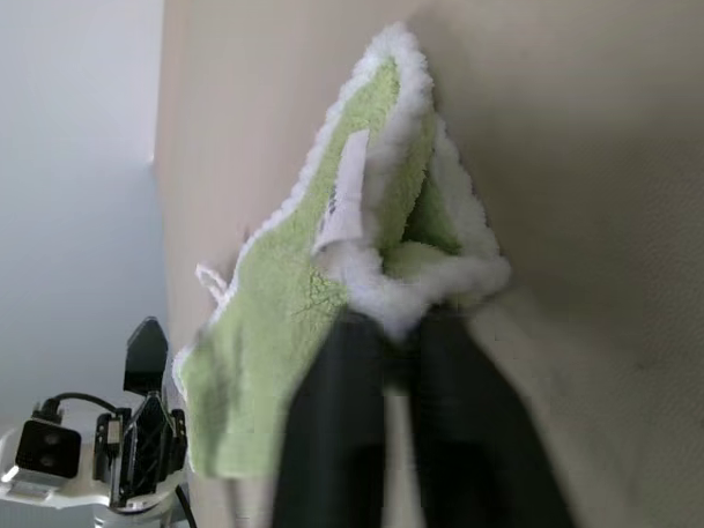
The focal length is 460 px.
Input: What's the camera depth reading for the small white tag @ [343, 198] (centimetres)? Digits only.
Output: 9.9
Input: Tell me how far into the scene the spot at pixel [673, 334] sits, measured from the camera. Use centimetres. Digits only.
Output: 7.9
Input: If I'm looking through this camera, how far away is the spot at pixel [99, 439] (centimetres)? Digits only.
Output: 33.5
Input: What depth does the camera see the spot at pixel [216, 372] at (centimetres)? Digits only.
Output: 25.1
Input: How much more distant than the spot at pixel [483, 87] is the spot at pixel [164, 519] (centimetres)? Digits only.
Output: 26.7
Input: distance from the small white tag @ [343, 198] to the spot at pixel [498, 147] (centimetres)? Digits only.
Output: 4.0
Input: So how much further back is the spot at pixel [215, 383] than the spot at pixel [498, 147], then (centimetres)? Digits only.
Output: 14.3
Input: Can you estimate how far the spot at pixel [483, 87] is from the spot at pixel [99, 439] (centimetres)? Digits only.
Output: 36.0
